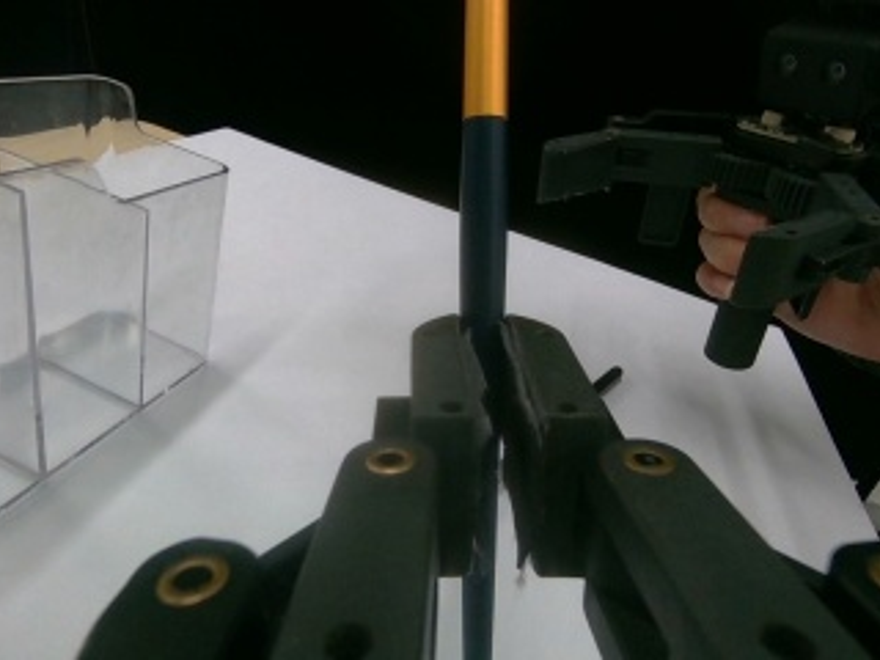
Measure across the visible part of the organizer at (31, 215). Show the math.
True size ≈ 12.7 cm
Edge pixels: (34, 81), (34, 485)
Size in pixels = 485 − 81 = 404 px
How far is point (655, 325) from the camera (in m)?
0.41
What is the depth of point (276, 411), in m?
0.24
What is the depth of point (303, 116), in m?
0.92
